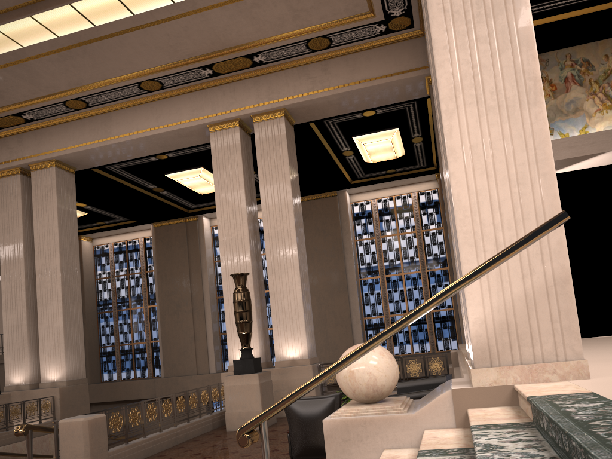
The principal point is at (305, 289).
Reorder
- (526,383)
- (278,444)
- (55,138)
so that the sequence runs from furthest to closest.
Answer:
(55,138) > (278,444) > (526,383)

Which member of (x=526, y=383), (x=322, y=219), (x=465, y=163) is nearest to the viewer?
(x=526, y=383)

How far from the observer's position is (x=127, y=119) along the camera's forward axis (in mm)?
11968

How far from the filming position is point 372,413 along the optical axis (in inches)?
152

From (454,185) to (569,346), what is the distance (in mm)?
1353

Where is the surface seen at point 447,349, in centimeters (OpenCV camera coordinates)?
(456, 192, 1698)

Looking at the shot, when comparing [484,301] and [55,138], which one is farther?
[55,138]

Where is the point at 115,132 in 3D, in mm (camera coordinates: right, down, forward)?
(-4362, -3586, 12029)

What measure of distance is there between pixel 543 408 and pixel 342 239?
15259 millimetres

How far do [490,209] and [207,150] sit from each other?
1082 centimetres

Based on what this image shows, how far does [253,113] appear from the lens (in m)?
11.2

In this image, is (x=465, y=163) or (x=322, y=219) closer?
(x=465, y=163)

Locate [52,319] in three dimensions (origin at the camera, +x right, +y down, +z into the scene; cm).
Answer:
(-593, 69, 1232)

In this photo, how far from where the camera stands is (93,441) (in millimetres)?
5863

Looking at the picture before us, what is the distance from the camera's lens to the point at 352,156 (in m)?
14.9

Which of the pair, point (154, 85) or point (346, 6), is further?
point (154, 85)

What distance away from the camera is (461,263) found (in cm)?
373

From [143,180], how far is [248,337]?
780cm

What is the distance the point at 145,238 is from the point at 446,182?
17.1 m

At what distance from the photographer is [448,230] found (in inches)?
396

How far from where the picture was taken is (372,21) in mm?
9852

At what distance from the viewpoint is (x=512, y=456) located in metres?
2.19

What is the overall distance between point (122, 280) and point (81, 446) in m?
15.5
